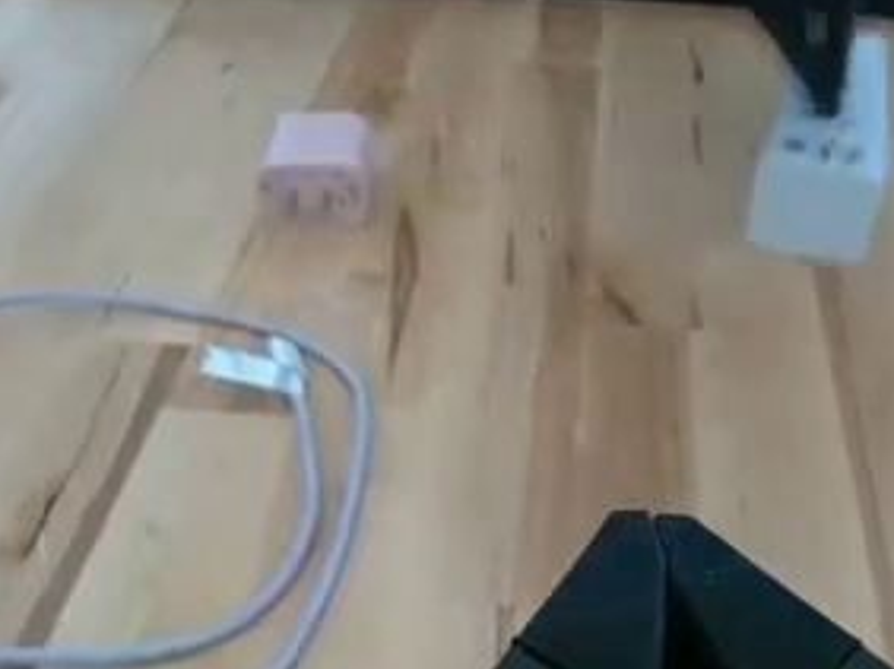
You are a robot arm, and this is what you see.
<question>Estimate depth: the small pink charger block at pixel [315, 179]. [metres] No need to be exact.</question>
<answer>Around 0.42 metres.</answer>
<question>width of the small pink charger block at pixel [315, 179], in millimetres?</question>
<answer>Around 43 millimetres.</answer>
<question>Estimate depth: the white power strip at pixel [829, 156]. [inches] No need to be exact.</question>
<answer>Around 16 inches.</answer>
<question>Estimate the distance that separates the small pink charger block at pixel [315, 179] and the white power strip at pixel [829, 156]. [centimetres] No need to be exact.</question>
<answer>Around 21 centimetres.</answer>
